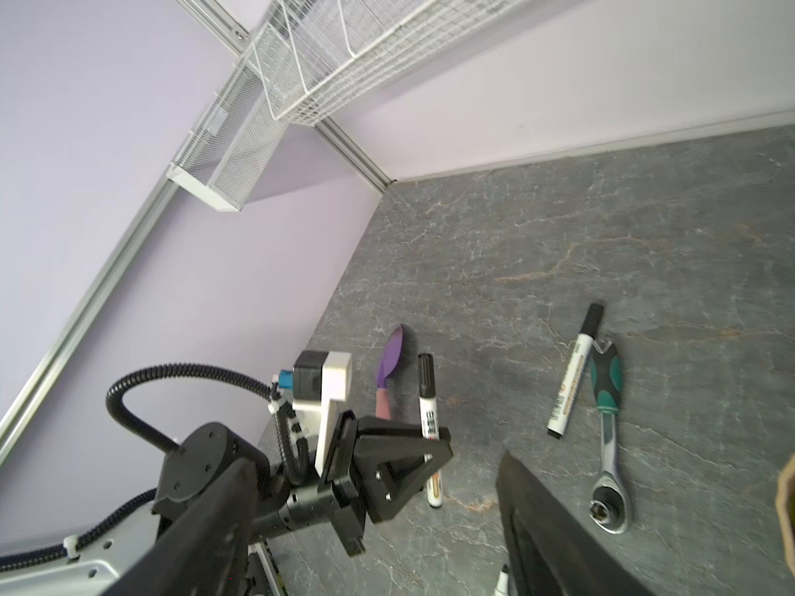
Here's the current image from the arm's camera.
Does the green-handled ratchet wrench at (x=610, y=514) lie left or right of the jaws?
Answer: right
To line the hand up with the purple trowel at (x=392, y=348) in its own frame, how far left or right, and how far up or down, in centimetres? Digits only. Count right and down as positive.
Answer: (2.7, 22.0)
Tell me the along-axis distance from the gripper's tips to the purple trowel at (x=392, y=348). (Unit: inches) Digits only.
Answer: 14.3
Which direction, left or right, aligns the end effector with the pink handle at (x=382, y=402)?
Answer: right
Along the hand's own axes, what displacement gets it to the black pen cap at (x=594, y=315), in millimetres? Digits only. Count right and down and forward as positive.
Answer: (228, 90, 240)
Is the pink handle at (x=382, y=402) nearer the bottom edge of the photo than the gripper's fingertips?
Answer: no
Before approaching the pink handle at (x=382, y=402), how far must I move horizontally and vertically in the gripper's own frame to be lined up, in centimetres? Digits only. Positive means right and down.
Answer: (1.1, 26.4)
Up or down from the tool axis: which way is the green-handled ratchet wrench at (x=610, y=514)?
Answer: down
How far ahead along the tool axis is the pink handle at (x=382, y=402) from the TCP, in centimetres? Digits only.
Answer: 30.2
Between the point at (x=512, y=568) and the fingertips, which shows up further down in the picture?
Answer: the point at (x=512, y=568)
